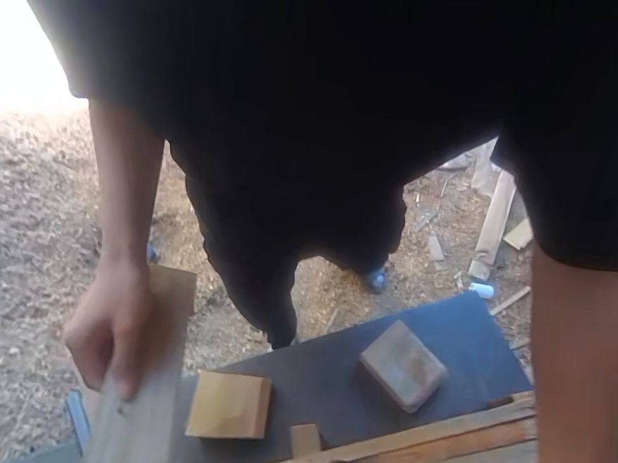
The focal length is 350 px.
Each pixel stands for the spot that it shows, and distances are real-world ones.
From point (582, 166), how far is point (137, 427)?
470 millimetres

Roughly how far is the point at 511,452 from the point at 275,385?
12.76 inches

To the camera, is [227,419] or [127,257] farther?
[227,419]

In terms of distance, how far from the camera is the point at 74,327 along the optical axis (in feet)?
1.114

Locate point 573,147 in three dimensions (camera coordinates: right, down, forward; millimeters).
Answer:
(235, -75, 313)

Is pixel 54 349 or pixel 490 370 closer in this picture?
pixel 490 370

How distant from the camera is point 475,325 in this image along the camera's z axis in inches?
24.25

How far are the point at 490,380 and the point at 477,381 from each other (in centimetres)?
2.0

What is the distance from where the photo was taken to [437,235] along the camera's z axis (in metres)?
1.618

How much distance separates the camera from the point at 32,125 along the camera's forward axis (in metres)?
1.934

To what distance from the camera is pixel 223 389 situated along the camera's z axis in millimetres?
527

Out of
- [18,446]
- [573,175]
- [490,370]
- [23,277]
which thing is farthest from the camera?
[23,277]

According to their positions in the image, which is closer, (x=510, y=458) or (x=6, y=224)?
(x=510, y=458)

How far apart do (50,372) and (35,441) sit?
20.7 centimetres

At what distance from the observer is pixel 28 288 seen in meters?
1.287

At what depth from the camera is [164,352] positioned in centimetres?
39.5

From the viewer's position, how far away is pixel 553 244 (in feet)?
0.984

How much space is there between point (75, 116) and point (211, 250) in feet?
6.764

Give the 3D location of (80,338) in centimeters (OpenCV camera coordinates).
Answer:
(-22.0, 10.3, 33.8)

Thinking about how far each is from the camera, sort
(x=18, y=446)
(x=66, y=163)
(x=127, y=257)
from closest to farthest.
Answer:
(x=127, y=257)
(x=18, y=446)
(x=66, y=163)

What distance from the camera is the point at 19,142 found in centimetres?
171.7

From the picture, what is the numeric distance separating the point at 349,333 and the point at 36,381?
3.492 ft

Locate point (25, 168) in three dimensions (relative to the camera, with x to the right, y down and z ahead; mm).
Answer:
(-1290, -287, 1606)
